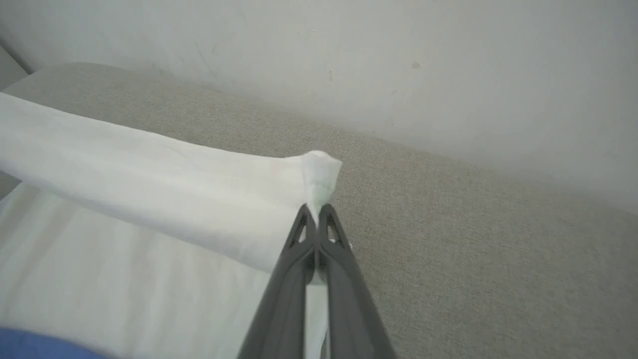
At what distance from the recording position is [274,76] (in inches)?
17.77

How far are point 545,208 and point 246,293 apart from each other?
1.056 ft

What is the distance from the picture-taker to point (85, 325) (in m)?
0.17

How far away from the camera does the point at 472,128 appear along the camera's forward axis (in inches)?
15.64

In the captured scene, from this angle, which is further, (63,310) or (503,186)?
(503,186)

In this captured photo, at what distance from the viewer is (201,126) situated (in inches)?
12.00

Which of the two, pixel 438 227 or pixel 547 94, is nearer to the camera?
pixel 438 227

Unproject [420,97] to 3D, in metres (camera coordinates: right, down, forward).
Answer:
(0.162, -0.129, 0.385)

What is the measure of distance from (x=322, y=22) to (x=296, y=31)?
0.04m

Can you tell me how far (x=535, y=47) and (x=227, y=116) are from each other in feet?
1.27

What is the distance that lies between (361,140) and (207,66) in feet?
1.22

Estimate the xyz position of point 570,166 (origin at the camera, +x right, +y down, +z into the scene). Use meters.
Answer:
(0.414, -0.021, 0.385)

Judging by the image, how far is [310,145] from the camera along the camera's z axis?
0.30 meters

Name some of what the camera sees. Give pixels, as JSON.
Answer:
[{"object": "garment", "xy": [149, 189]}]

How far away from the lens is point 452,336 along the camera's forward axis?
0.594ft

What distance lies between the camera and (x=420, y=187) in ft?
0.89

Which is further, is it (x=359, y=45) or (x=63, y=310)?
(x=359, y=45)

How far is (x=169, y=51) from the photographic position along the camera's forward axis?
48.9 cm
